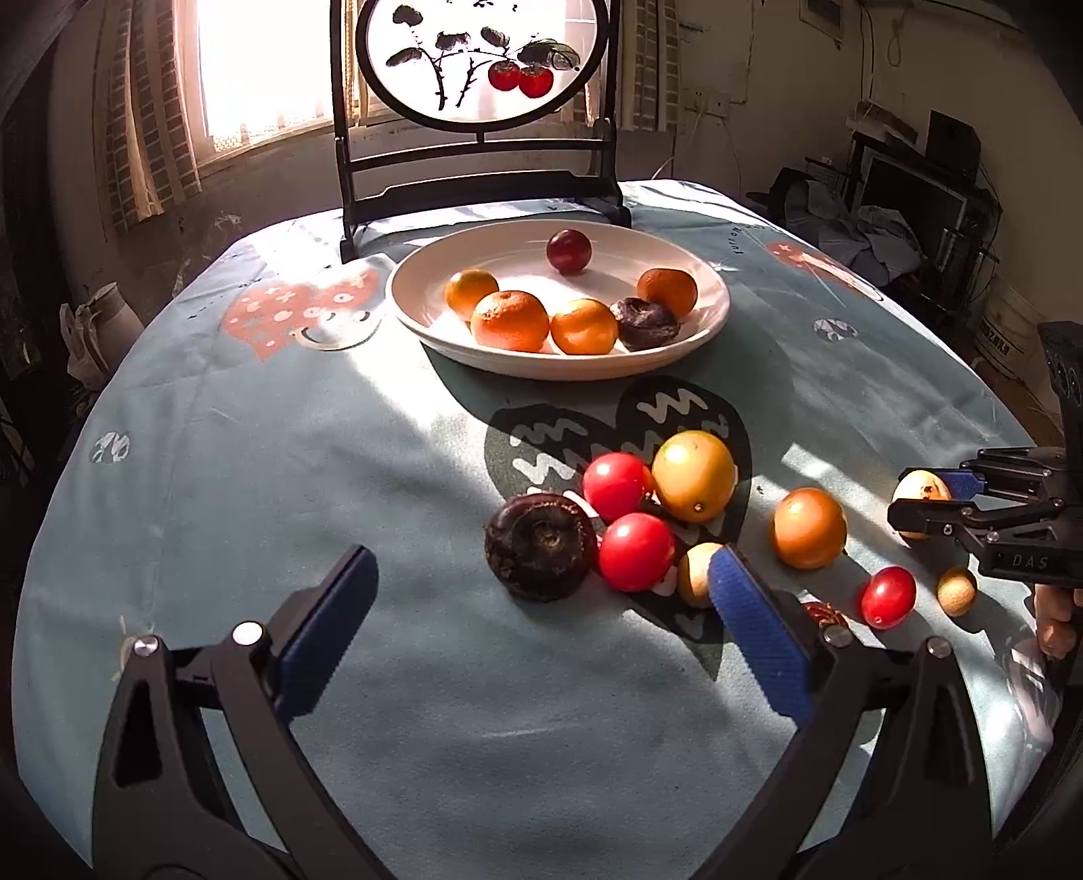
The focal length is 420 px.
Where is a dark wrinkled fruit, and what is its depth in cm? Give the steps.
Position in the image: (540, 545)
Endpoints: (485, 556), (596, 538)
Size in pixels = √((596 − 485)² + (556 − 538)²) = 112 px
True size ≈ 4.3 cm
Depth = focal length × true size ÷ size in pixels = 420 × 4.3 ÷ 112 = 16.1 cm
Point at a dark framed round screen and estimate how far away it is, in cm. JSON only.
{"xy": [474, 102], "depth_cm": 38.8}
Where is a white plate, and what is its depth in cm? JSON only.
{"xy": [704, 271], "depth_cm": 31.1}
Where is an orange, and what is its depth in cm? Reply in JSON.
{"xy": [809, 529], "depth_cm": 14.3}
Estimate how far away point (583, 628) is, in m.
0.14
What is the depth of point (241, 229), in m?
0.77
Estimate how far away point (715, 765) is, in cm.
10.2
